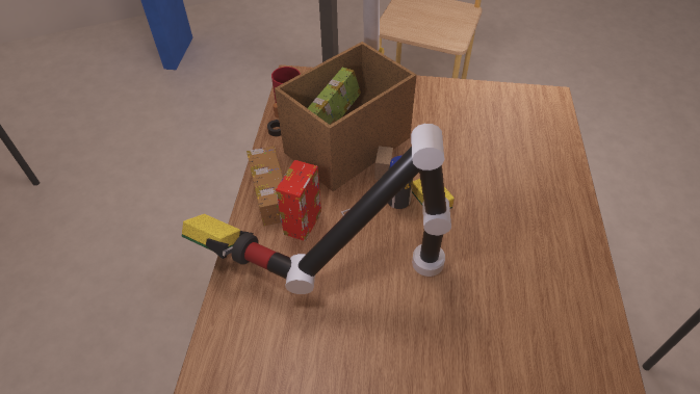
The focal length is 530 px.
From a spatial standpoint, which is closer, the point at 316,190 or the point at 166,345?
the point at 316,190

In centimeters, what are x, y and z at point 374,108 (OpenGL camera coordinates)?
(6.2, 21.8, -131.8)

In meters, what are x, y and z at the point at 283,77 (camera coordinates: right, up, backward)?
(-0.197, 0.356, -1.617)

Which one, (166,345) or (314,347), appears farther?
(166,345)

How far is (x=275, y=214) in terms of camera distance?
51.41 inches

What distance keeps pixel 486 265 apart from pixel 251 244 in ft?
1.786

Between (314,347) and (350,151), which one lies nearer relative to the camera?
(314,347)

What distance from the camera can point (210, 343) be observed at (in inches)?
44.40

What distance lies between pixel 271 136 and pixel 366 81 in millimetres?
312

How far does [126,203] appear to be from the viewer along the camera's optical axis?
2.385 m

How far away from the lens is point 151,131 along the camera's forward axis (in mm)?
2683

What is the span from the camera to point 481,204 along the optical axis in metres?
1.366

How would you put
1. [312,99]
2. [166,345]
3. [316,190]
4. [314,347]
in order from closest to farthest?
[314,347] → [316,190] → [312,99] → [166,345]

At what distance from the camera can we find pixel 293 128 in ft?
4.488

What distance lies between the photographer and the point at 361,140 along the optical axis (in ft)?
4.453

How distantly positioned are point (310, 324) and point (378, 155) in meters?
0.483

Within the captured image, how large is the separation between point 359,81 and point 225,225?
59.5 centimetres

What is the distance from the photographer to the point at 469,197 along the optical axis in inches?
54.45

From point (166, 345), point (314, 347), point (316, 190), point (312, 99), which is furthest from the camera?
point (166, 345)

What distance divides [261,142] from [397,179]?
2.140 ft

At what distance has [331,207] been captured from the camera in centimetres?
136.5

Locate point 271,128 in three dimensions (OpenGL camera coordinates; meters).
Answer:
(-0.222, 0.197, -1.557)

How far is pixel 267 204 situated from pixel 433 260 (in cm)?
41.1
